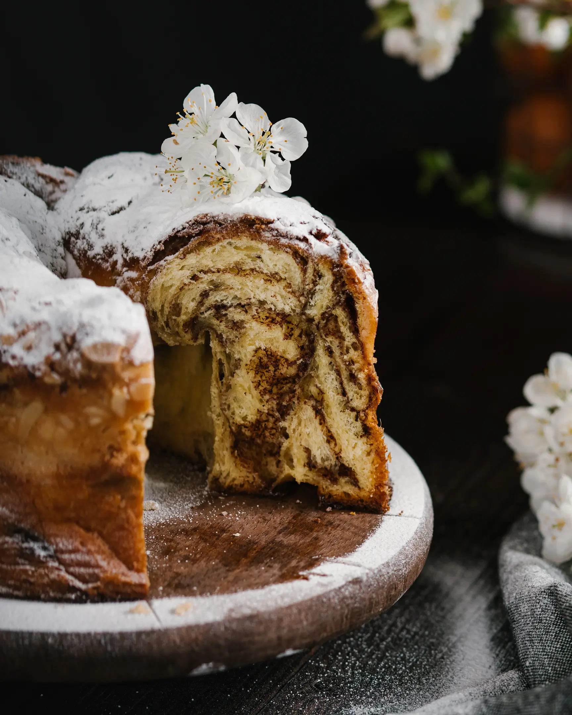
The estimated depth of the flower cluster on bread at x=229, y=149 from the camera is 56 centimeters.
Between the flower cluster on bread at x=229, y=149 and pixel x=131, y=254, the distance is 6 centimeters.
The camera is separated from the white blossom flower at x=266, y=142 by 57 centimeters.
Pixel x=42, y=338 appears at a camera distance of 51 centimeters.
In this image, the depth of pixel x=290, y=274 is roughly 57 centimeters.
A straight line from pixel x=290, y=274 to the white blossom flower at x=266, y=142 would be 5 centimeters long.
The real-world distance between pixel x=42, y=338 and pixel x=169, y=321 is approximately 8 centimeters.
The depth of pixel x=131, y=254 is 58 centimeters.
